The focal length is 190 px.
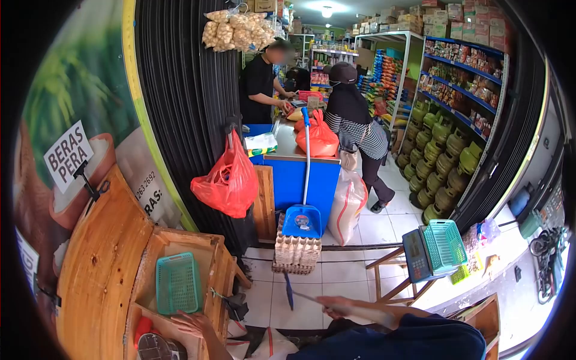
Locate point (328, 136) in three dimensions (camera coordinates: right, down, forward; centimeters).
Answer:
(19.7, -30.1, 105.2)

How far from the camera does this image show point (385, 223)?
172.9 cm

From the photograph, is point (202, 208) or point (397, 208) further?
point (397, 208)

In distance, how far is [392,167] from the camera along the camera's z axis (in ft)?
8.06

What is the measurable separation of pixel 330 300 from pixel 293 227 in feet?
2.45

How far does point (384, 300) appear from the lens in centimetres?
101.0

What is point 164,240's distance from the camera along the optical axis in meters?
0.78

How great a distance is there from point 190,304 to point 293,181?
96.1cm

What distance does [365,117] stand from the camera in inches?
46.63

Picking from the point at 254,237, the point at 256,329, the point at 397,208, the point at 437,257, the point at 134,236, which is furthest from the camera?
the point at 397,208

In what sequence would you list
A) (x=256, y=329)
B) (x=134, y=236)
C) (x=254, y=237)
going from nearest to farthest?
1. (x=134, y=236)
2. (x=256, y=329)
3. (x=254, y=237)

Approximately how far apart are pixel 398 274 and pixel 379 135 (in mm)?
1198

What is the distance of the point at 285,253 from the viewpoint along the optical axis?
3.883 ft

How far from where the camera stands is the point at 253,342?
101.7 cm

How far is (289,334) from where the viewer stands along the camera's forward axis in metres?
1.07

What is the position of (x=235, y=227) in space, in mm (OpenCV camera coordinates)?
(-408, 281, 1208)

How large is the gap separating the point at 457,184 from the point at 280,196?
63.86 inches

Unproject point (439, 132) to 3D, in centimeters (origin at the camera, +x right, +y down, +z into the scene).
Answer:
(150.8, -56.7, 143.2)

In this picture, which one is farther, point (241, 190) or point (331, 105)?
point (331, 105)

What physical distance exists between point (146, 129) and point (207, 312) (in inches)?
34.11

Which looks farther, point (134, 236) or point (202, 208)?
point (202, 208)

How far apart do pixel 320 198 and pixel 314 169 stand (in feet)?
0.80

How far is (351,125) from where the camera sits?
1222 millimetres
